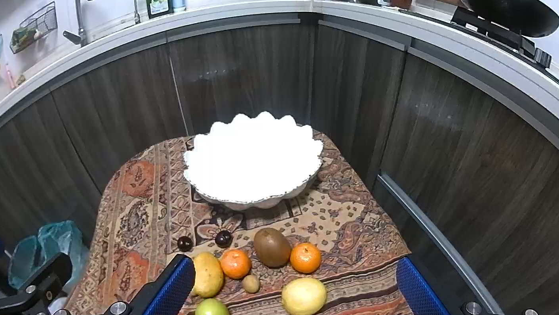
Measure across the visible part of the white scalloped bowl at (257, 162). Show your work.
Real size: about 27.2 cm
Opposite edges: (187, 166), (319, 155)
Size in pixels = sqrt((319 - 187)^2 + (166 - 155)^2) = 132 px
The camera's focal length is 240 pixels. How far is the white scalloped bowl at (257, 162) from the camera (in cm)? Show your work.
Distance from the camera = focal length * real size / size in pixels = 240 * 27.2 / 132 = 49.5 cm
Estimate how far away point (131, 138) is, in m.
0.634
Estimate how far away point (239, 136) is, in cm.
57.1
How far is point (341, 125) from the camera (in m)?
0.708
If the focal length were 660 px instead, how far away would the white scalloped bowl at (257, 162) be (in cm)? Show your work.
Distance from the camera = focal length * real size / size in pixels = 660 * 27.2 / 132 = 136.0 cm
